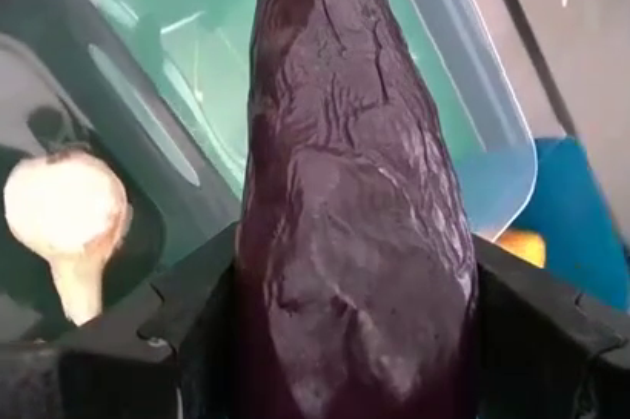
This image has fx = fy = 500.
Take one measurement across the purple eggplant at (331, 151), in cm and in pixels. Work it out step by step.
Real span ≈ 3.4 cm
Edge pixels: (249, 151), (447, 153)
Span in pixels = sqrt((447 - 249)^2 + (153 - 151)^2) = 198 px
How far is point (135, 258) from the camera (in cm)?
21.5
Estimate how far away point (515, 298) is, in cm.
6.8
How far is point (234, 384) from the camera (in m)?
0.077
